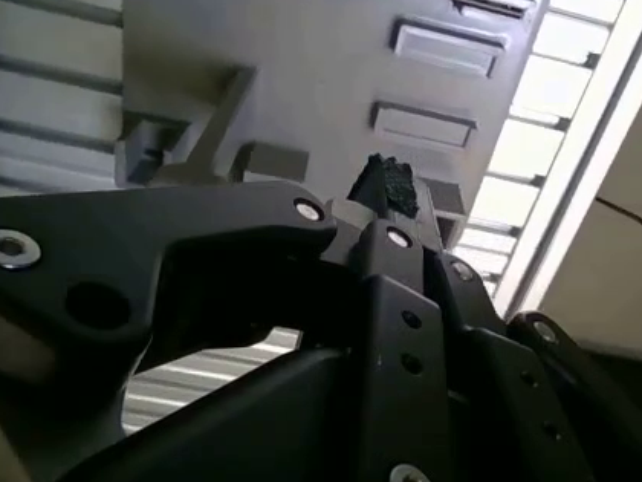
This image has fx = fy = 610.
| the spot at (428, 364) observed depth (millimeters) | 85 |
| the spot at (207, 193) vs the spot at (40, 221) nearer | spot at (40, 221) |
| the spot at (489, 248) distance from viewpoint (millimeters) | 402 |
| depth at the spot at (603, 303) (millimeters) | 1433 |
